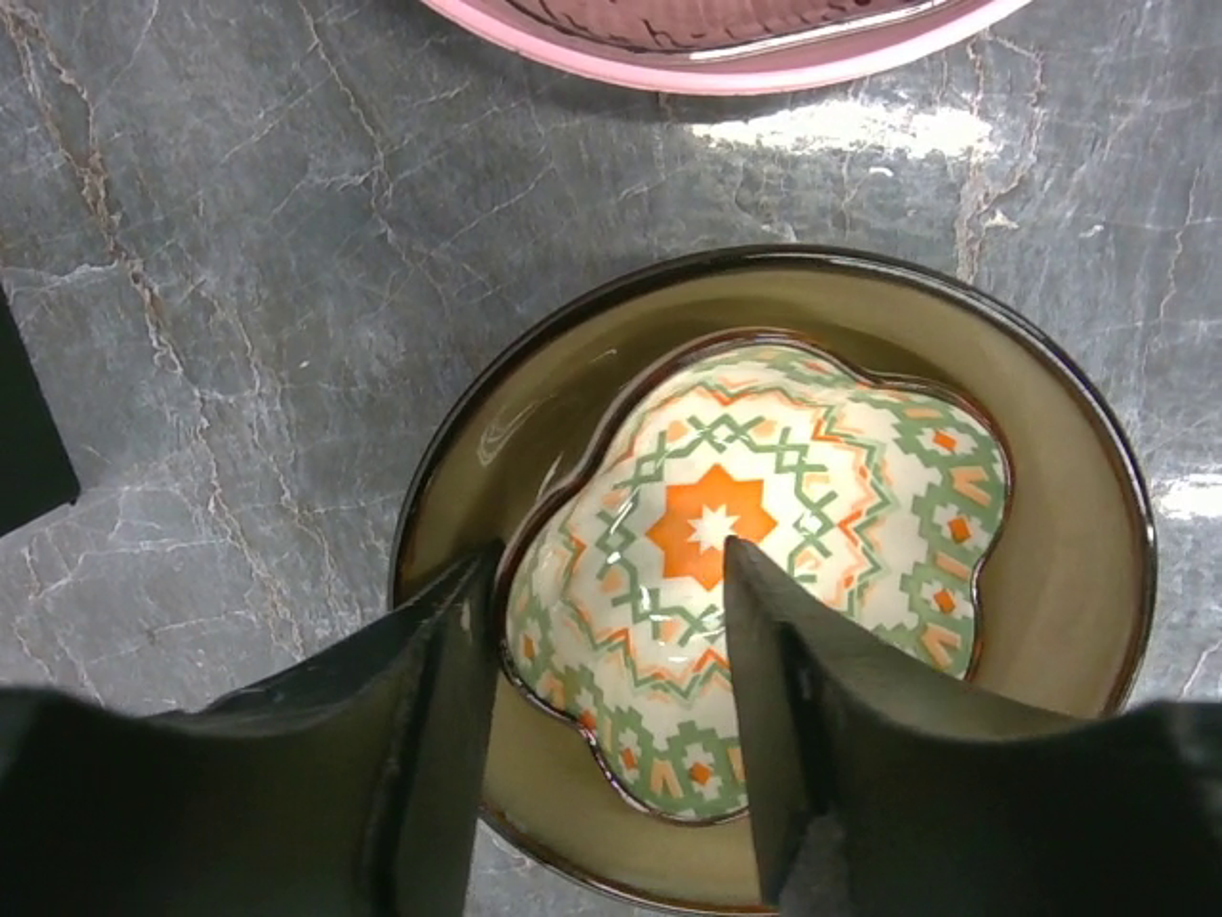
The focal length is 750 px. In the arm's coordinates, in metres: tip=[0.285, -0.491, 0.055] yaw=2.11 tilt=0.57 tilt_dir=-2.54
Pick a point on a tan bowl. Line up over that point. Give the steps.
Tan bowl: at (1066, 581)
Where the gripper would land: (615, 535)
Offset right in the image ≈ 0.081 m
Offset up in the image ≈ 0.003 m
Image right, in the arm's axes = (cos(yaw), sin(yaw)) = (cos(2.11), sin(2.11)) = (-0.513, 0.858)
Image up, in the arm's axes = (-sin(yaw), cos(yaw)) = (-0.858, -0.513)
Move = offset right * image right + offset up * image up = 0.081 * (-0.513, 0.858) + 0.003 * (-0.858, -0.513) = (-0.044, 0.068) m
New position = tip + move = (0.285, -0.491) + (-0.044, 0.068) = (0.241, -0.423) m
Length of the move = sqrt((-0.044)^2 + 0.068^2) = 0.081 m
Lined up already (within 0.02 m)? 0.081 >= 0.02, so no
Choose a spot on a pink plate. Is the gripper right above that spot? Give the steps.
Pink plate: at (842, 56)
Where the gripper would land: (615, 535)
Offset right in the image ≈ 0.041 m
Offset up in the image ≈ 0.091 m
Image right, in the arm's axes = (cos(yaw), sin(yaw)) = (cos(2.11), sin(2.11)) = (-0.513, 0.858)
Image up, in the arm's axes = (-sin(yaw), cos(yaw)) = (-0.858, -0.513)
Move = offset right * image right + offset up * image up = 0.041 * (-0.513, 0.858) + 0.091 * (-0.858, -0.513) = (-0.099, -0.012) m
New position = tip + move = (0.285, -0.491) + (-0.099, -0.012) = (0.186, -0.503) m
Length of the move = sqrt((-0.099)^2 + (-0.012)^2) = 0.100 m
Lined up (within 0.02 m)? 0.100 >= 0.02, so no
